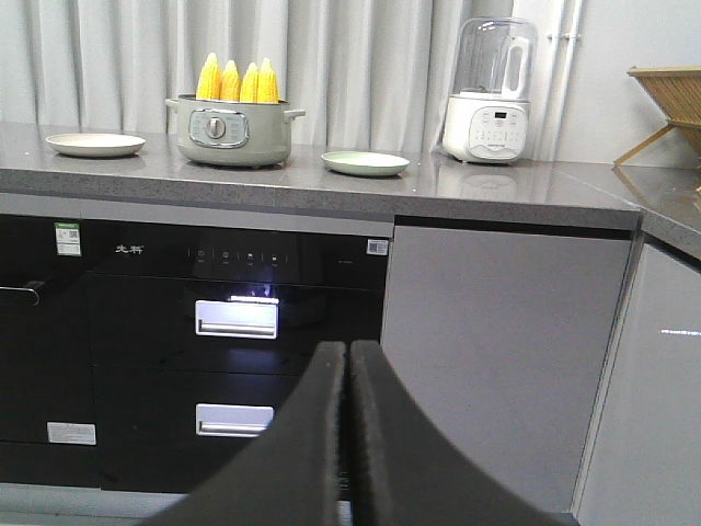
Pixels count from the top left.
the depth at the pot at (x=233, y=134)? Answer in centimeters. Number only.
107.8
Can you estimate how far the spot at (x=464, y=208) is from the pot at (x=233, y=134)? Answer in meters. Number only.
0.475
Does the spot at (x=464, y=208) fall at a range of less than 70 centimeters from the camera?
Nope.
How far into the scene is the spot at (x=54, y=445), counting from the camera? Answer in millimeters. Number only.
1186
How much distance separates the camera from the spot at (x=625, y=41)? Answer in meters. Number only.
1.523
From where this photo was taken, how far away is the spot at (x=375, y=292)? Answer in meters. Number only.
1.083
